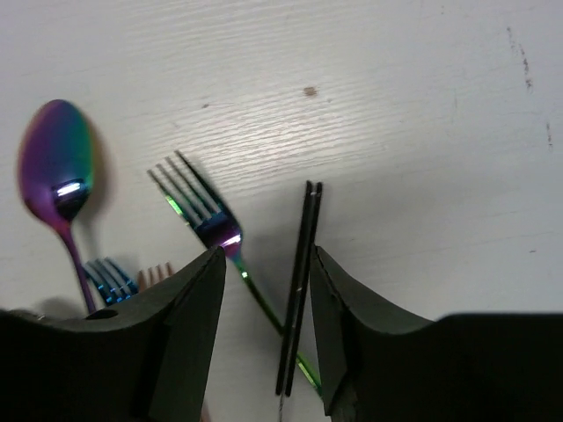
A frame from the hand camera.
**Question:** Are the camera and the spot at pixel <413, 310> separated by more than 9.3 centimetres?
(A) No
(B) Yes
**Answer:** (B)

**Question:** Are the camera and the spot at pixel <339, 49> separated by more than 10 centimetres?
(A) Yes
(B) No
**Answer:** (A)

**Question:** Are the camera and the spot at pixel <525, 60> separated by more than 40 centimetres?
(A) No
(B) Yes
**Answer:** (A)

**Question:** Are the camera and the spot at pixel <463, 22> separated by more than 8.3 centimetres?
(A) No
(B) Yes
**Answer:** (B)

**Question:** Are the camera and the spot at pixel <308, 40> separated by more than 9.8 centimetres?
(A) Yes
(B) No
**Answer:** (A)

